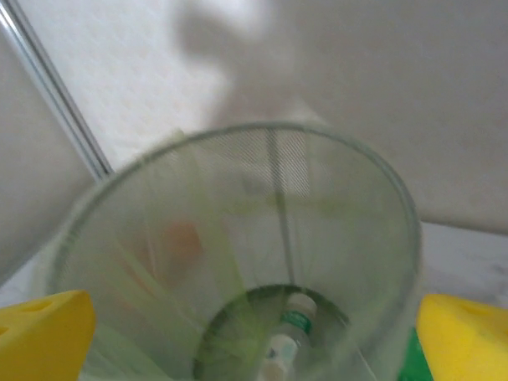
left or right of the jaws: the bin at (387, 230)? Right
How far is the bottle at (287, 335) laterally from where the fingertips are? 3.9 centimetres to the right
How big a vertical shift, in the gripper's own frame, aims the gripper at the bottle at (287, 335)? 27.1 centimetres down
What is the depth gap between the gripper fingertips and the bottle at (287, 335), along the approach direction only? Around 22.3 centimetres
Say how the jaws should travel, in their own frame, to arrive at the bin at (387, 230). 9.9 centimetres to the right, 6.4 centimetres down, 14.1 centimetres forward
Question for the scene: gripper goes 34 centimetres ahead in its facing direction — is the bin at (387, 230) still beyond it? No
